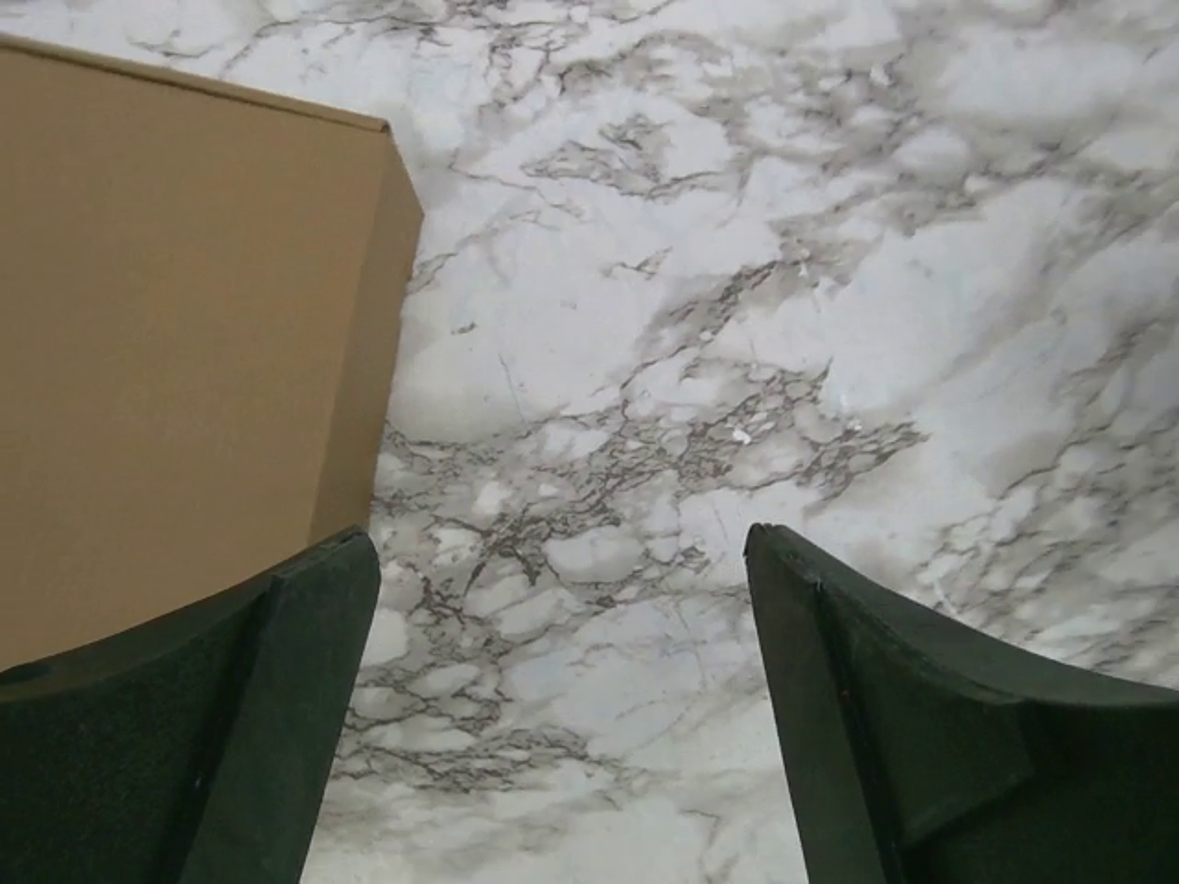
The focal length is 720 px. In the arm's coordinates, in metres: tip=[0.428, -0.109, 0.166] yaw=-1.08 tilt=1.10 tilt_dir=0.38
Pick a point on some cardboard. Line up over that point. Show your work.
Cardboard: pixel (210, 238)
Where the gripper would land: (502, 574)
Error right in the image ≈ -0.101 m
Error up in the image ≈ 0.102 m
Image right, in the arm's axes = (cos(yaw), sin(yaw)) = (cos(-1.08), sin(-1.08)) = (0.471, -0.882)
Image up, in the arm's axes = (-sin(yaw), cos(yaw)) = (0.882, 0.471)
Move = error right · image right + error up · image up = -0.101 · (0.471, -0.882) + 0.102 · (0.882, 0.471) = (0.042, 0.137) m
New position = tip + move = (0.428, -0.109) + (0.042, 0.137) = (0.470, 0.028) m
Distance to move = √(0.042² + 0.137²) = 0.143 m
Already lined up (within 0.02 m)? 0.143 ≥ 0.02, so no
